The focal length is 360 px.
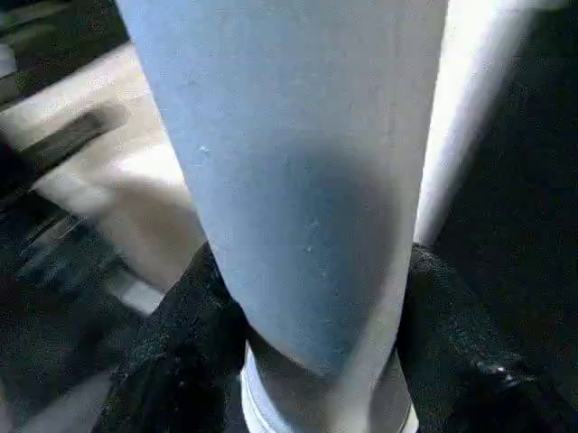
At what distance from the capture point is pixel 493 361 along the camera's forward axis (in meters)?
0.06

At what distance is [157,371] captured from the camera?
60mm

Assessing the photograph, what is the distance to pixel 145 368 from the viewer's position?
0.06 meters

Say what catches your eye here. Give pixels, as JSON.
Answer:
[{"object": "leg", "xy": [298, 162]}]

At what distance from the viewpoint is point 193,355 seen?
0.210ft

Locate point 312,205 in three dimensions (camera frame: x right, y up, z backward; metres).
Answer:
(0.004, 0.002, -0.054)

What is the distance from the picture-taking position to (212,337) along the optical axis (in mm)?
69

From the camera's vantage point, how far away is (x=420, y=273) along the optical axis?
0.08 metres

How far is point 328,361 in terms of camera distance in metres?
0.08

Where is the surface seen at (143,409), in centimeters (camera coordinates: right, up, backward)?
(-2.3, -3.0, -5.4)

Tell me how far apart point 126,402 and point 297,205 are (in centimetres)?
4.1

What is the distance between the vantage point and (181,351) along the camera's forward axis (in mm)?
64
